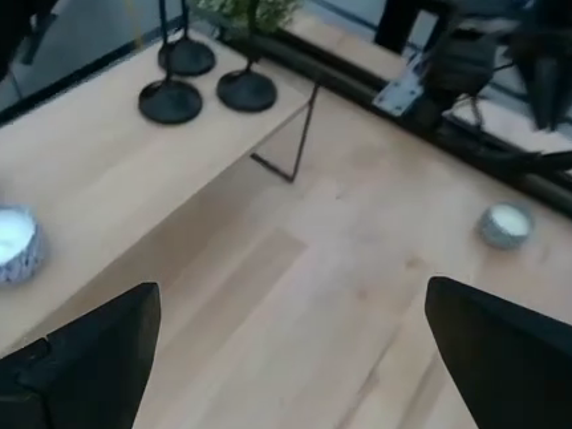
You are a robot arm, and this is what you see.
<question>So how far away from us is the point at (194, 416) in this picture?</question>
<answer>about 40.8 cm</answer>
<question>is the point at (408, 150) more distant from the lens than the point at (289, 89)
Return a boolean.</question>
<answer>true</answer>
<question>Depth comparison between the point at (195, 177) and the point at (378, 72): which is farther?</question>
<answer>the point at (378, 72)</answer>
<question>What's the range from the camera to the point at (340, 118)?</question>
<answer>about 69.0 cm</answer>
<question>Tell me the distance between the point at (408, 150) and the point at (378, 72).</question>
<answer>about 18.3 cm</answer>
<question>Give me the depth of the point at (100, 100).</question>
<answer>about 43.4 cm</answer>
